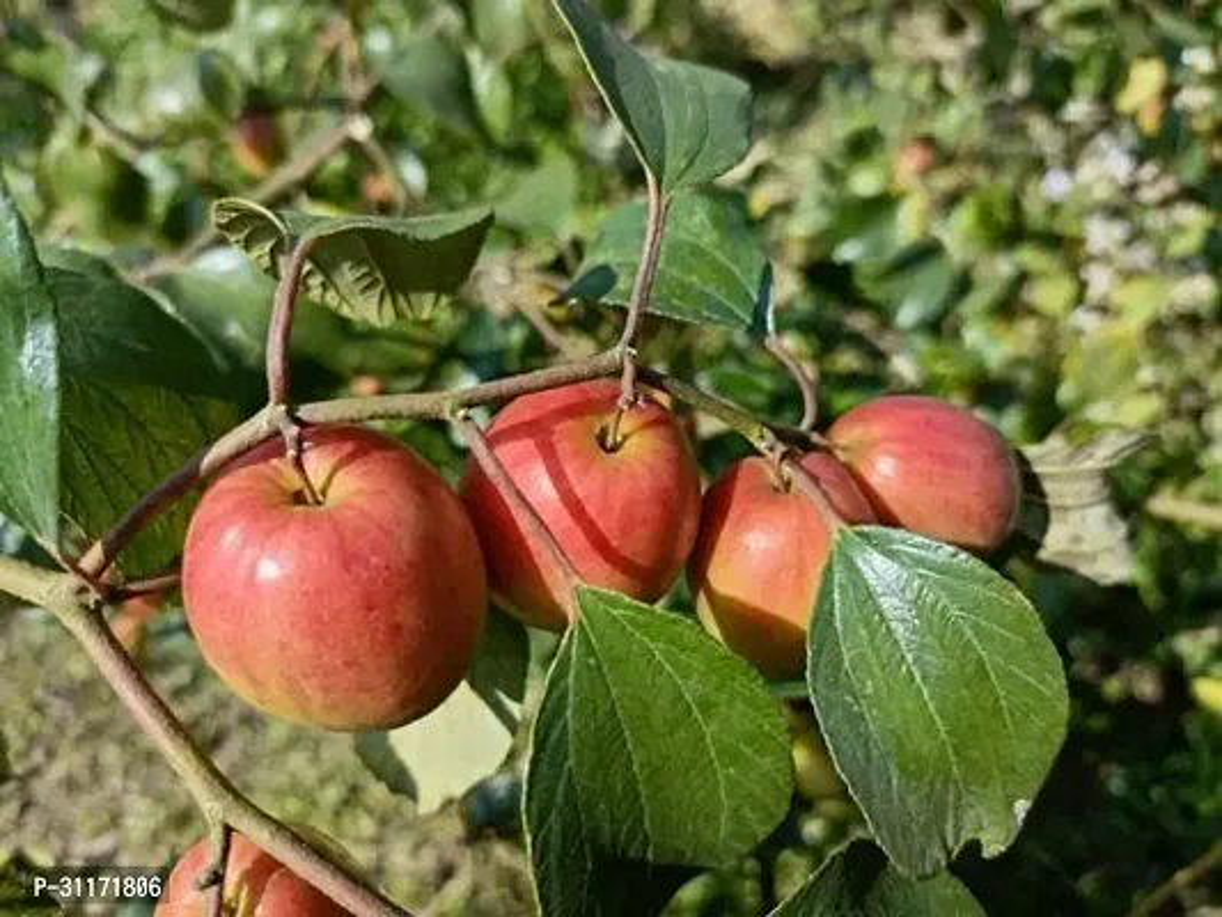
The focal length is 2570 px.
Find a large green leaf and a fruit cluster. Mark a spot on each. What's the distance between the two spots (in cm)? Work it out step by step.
Large green leaf: at (931, 693), depth ≈ 34.1 cm
Fruit cluster: at (606, 505), depth ≈ 35.1 cm
Difference in the image plane ≈ 5.0 cm
Depth difference = 35.1 − 34.1 = 1.0 cm
Straight-line distance = √(difference in the image plane² + depth difference²) = √(5.0² + 1.0²) = 5.1 cm
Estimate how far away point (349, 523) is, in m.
0.333
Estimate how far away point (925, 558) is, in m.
0.350
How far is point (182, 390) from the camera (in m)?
0.421
